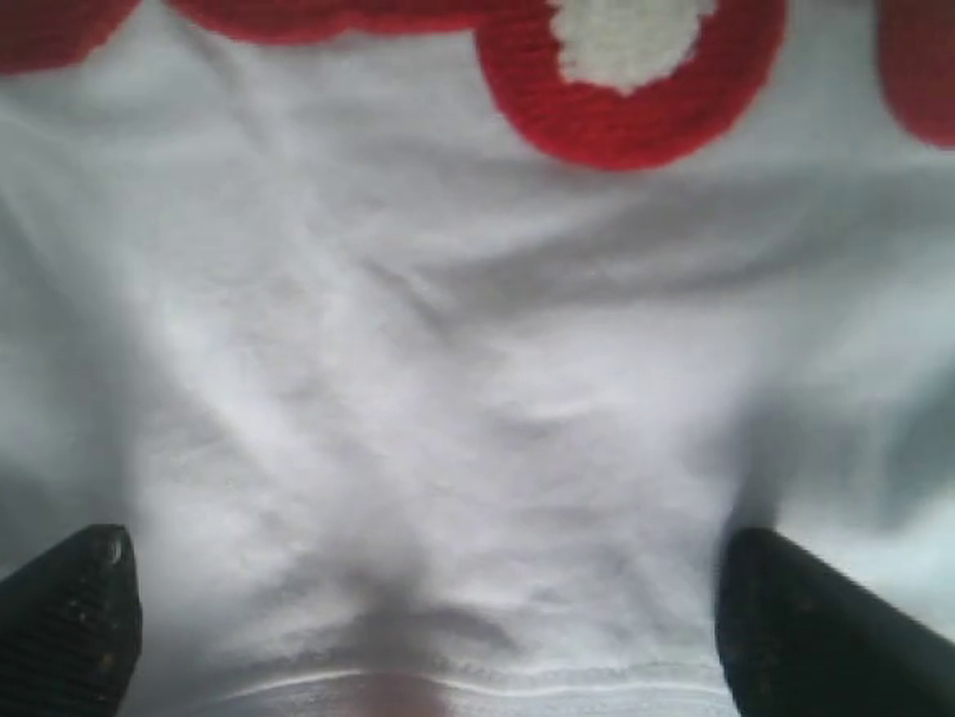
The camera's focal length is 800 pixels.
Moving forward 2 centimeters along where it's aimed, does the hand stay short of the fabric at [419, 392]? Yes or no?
No.

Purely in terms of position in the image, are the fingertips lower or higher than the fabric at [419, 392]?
Lower.

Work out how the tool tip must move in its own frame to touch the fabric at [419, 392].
Left: 0.1 centimeters; up: 2.6 centimeters; forward: 0.9 centimeters.

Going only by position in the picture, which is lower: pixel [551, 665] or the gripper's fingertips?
Pixel [551, 665].

